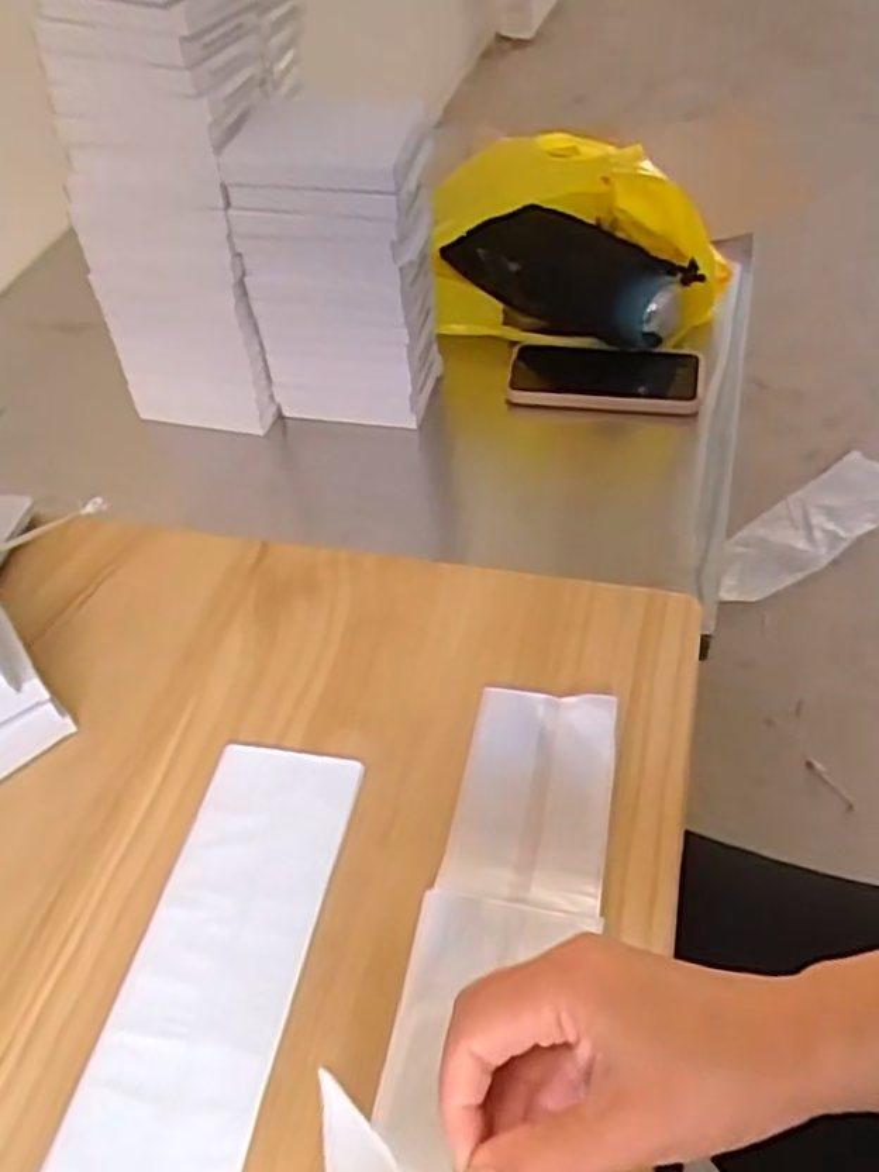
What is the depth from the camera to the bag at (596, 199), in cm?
78.9
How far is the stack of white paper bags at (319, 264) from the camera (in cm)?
70.3
